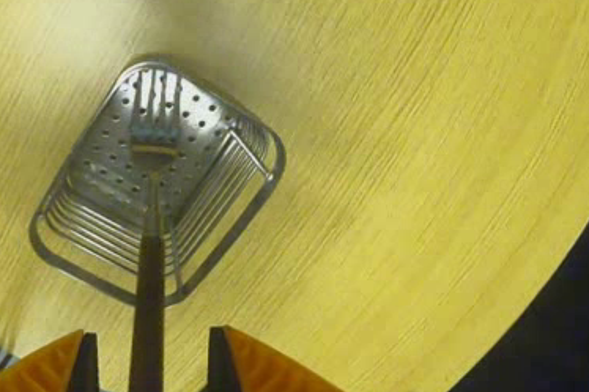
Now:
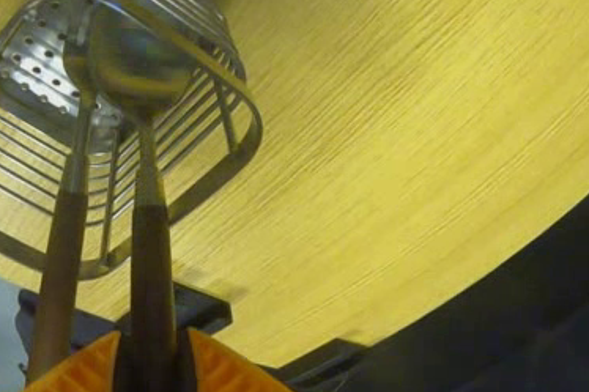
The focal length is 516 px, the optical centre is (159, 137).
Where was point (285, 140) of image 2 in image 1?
[307, 215]
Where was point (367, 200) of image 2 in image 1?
[391, 258]
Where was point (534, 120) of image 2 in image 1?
[514, 159]
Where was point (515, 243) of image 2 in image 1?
[536, 279]
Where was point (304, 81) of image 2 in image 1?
[313, 160]
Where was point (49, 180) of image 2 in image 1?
[116, 270]
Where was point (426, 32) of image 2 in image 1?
[400, 103]
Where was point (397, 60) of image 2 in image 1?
[384, 130]
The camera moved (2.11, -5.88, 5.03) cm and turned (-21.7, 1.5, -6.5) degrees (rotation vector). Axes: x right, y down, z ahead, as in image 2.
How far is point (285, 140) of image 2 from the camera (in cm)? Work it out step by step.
Same point in image 1: (307, 215)
Lens distortion: too large to triangulate
Depth ≈ 27.0 cm
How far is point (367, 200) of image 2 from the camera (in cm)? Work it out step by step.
Same point in image 1: (391, 258)
Lens distortion: too large to triangulate
Depth ≈ 29.6 cm
